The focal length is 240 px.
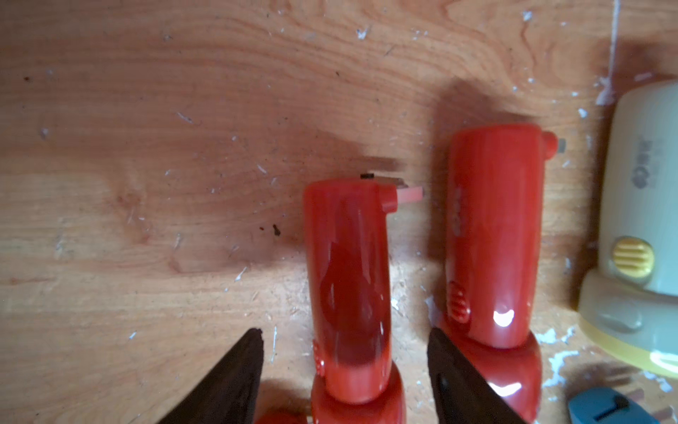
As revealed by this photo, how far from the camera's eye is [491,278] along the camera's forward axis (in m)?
0.099

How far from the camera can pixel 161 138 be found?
4.27 inches

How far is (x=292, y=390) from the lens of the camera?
0.139 metres

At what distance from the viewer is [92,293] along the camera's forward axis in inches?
4.69

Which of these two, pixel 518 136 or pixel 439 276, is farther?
pixel 439 276

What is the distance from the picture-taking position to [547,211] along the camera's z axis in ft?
0.432

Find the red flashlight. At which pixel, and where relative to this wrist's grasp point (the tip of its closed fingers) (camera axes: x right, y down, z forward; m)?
[344,257], offset (0.001, -0.032, -0.007)

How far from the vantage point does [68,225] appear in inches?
4.42

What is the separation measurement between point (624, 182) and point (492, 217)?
0.076m

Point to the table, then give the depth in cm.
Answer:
(147, 147), 10.9 cm

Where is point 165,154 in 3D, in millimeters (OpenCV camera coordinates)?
(-83, -22, 110)

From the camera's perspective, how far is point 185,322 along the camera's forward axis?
126 mm

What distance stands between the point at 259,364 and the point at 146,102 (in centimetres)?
11.6

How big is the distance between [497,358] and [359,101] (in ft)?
0.398

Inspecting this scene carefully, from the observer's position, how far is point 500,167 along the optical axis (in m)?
0.094

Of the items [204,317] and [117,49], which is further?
[204,317]

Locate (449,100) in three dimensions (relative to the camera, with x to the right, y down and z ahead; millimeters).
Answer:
(52, -48, 116)

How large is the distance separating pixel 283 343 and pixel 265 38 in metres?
0.144

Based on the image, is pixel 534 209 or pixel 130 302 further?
pixel 130 302
